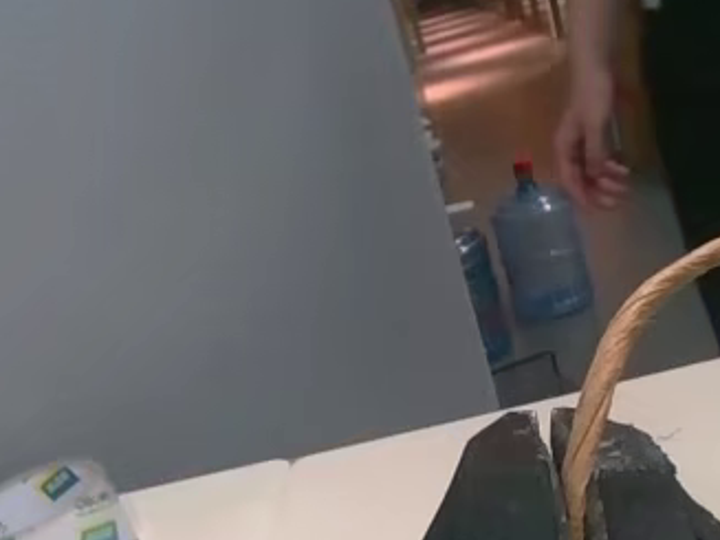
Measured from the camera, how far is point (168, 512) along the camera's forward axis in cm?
60.5

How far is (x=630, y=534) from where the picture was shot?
6.5 cm

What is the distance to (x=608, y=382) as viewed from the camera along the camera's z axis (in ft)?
0.26

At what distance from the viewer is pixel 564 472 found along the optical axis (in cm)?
7.6

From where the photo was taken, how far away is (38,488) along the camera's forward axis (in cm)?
57.8

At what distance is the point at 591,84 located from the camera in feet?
2.61

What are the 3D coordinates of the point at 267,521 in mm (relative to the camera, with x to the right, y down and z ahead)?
(-59, 161, 554)

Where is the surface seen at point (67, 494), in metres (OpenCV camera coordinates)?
(-0.184, 0.143, 0.564)

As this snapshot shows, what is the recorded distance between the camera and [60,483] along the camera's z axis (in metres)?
0.58

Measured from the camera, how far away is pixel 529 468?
7.5 centimetres

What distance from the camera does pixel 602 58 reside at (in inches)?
31.06
